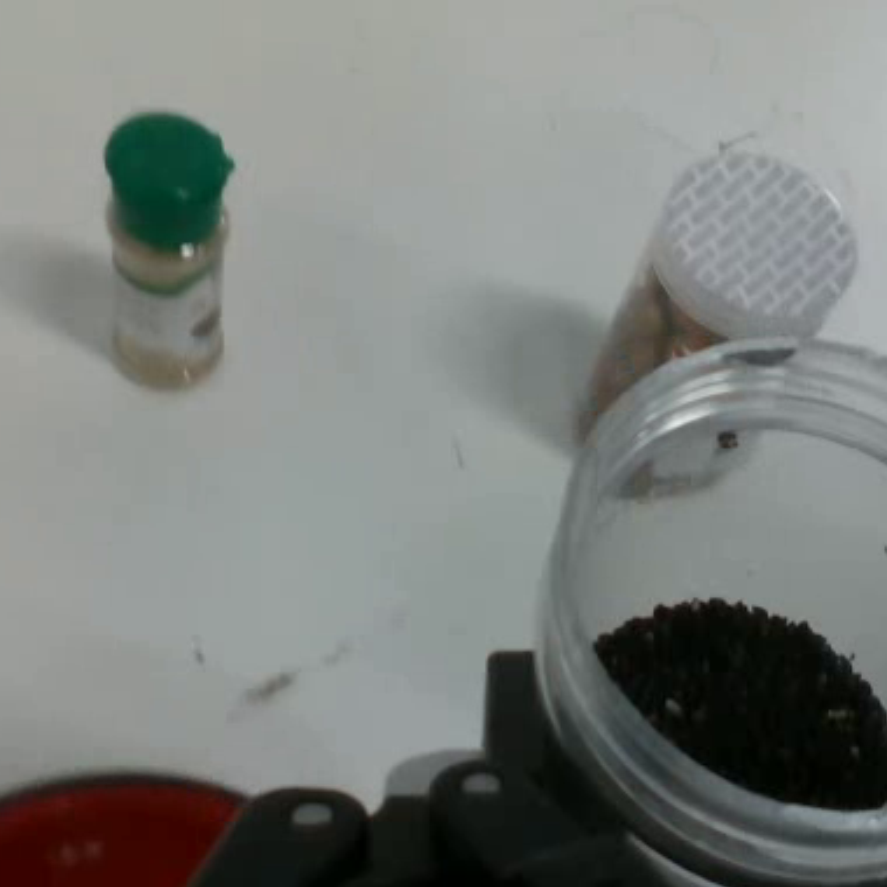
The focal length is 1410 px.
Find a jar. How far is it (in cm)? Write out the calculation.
Pixel: (166, 162)
Endpoints: (113, 249), (222, 249)
Span in pixels = 222 - 113 = 109 px
Real span ≈ 3.4 cm
Distance from the camera = focal length × real span / span in pixels = 1410 × 3.4 / 109 = 44.0 cm
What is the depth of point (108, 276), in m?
0.524
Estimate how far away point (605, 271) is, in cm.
57.2
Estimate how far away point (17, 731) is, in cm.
44.1
